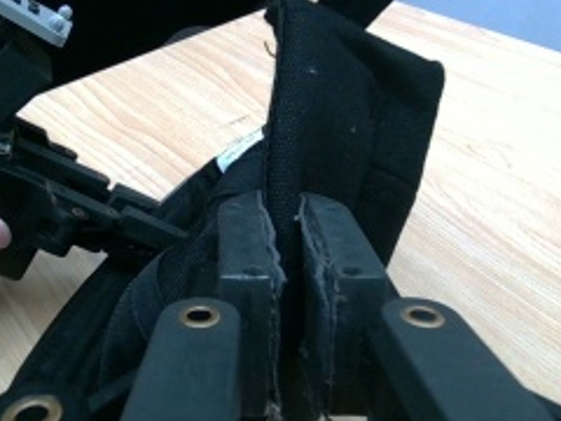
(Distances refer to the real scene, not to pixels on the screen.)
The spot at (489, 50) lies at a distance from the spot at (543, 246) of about 9.9 in.
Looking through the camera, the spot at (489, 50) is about 18.8 in away.
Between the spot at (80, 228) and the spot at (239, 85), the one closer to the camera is the spot at (80, 228).
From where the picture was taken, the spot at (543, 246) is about 11.6 in away.
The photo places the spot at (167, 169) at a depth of 13.4 in.
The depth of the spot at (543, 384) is 9.2 in.
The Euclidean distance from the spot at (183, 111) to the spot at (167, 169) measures 3.0 in.
